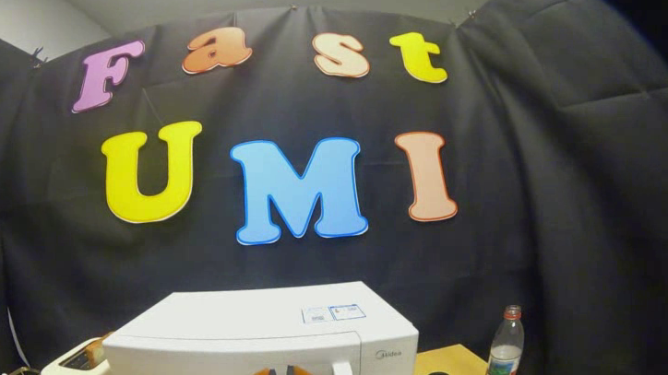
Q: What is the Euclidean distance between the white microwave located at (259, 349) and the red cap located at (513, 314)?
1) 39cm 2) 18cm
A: 1
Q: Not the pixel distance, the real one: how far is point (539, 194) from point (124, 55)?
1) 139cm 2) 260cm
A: 1
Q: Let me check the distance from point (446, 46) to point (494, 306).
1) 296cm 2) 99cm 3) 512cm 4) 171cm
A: 2
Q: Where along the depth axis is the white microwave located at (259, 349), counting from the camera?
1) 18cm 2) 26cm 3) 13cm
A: 2
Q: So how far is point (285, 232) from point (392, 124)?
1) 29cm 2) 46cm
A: 2
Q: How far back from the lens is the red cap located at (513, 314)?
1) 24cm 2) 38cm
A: 2
